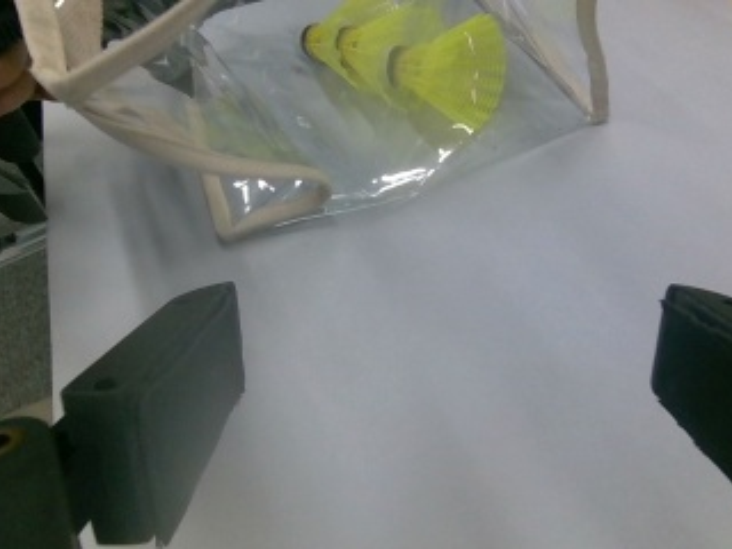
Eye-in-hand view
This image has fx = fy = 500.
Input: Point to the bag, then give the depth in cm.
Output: (261, 172), 23 cm
